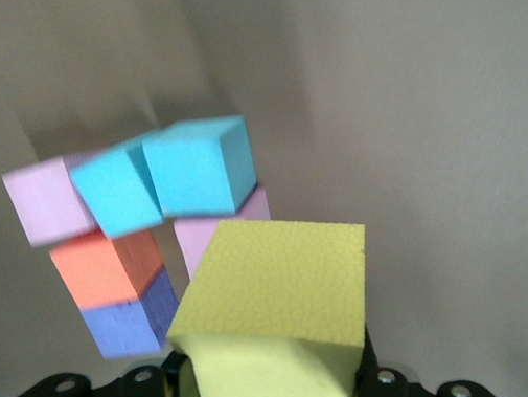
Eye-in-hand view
more distant: the light blue block at pixel (x=201, y=162) or the purple block at pixel (x=131, y=328)	the purple block
